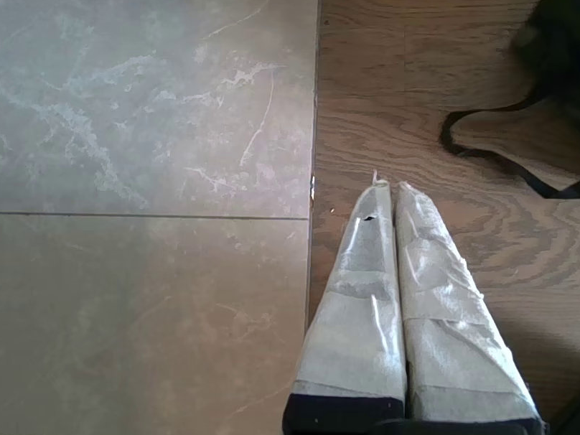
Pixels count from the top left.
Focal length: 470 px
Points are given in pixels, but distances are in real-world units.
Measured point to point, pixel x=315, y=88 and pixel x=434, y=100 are 0.178 metres apart.
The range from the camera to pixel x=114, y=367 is 0.661 metres.
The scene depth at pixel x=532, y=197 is 0.619 metres.
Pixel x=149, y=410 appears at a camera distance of 0.638 metres.
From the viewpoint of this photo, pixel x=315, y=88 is 0.698 metres away.
